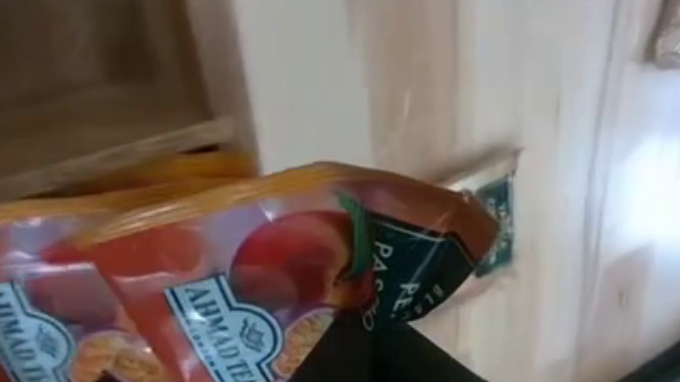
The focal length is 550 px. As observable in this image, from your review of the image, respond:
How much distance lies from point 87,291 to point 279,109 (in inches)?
3.14

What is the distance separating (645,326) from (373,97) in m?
0.266

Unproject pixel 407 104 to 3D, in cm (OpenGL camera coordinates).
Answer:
(2.2, 2.8, -18.4)

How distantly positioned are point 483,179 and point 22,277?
0.532 ft

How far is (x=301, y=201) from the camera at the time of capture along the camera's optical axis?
94 millimetres

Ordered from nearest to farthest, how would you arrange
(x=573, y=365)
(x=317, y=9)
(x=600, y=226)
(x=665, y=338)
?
(x=317, y=9)
(x=600, y=226)
(x=573, y=365)
(x=665, y=338)

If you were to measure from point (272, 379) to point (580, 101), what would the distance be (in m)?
0.179

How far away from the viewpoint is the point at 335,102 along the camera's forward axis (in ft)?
0.558

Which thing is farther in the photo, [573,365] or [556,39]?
[573,365]

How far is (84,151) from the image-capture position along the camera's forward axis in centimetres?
9.4

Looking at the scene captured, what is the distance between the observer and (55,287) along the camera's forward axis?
9.8cm

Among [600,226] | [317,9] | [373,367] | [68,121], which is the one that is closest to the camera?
[373,367]

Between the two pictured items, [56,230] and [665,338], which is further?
[665,338]

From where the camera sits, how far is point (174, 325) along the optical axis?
0.102m

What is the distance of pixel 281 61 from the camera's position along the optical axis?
0.156 m

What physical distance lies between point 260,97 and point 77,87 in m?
0.049

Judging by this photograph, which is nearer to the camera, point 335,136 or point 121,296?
point 121,296

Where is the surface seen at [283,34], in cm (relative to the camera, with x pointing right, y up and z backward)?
(-1.6, 4.2, -15.4)

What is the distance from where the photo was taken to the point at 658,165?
0.911ft

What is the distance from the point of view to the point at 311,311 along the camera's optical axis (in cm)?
10.3

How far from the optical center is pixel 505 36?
0.196 metres

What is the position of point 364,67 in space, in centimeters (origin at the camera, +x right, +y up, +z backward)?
(0.7, 3.7, -17.1)

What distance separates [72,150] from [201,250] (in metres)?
0.029
